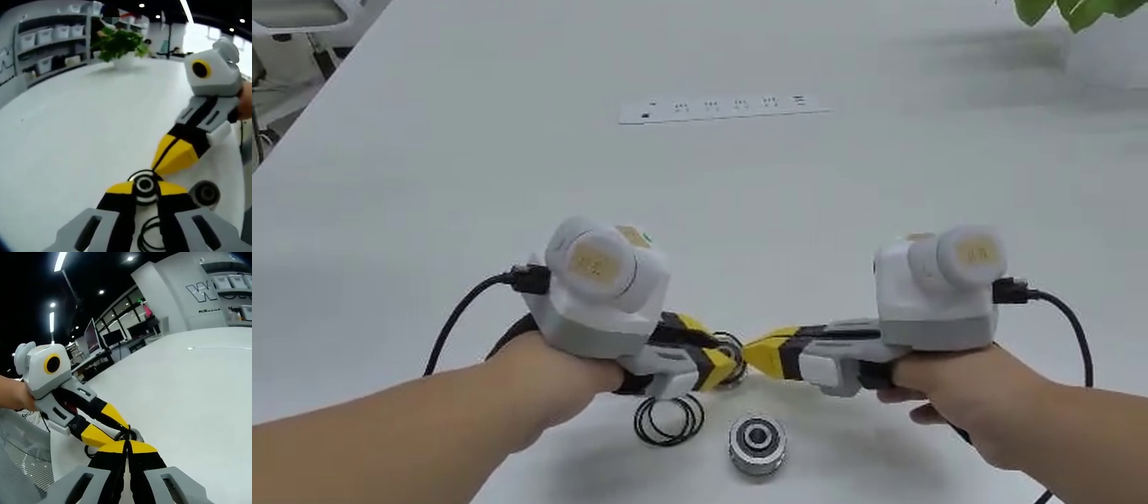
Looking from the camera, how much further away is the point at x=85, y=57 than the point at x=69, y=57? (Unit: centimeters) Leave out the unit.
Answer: 42.8
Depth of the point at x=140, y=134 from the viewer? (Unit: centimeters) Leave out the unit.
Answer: 21.5
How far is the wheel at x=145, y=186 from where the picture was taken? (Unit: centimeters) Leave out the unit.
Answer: 11.3
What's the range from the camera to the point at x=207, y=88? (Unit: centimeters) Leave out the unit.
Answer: 12.3
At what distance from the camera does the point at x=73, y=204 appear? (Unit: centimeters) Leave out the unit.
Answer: 11.6
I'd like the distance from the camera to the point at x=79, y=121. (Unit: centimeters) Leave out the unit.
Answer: 25.9
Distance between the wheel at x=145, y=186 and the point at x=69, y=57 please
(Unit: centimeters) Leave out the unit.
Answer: 246.3
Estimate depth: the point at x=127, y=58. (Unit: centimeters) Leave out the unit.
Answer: 64.9
